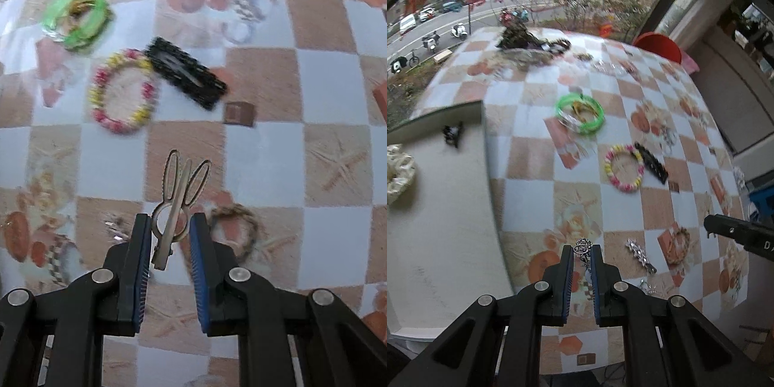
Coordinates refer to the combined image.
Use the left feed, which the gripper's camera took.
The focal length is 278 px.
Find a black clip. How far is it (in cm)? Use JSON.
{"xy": [187, 73], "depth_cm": 22.6}
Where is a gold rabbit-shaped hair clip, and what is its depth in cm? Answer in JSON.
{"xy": [178, 202], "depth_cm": 12.9}
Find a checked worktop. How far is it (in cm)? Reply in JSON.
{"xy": [333, 81], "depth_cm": 20.1}
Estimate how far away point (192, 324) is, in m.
0.199
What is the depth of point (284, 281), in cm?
18.8
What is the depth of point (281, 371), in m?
0.039
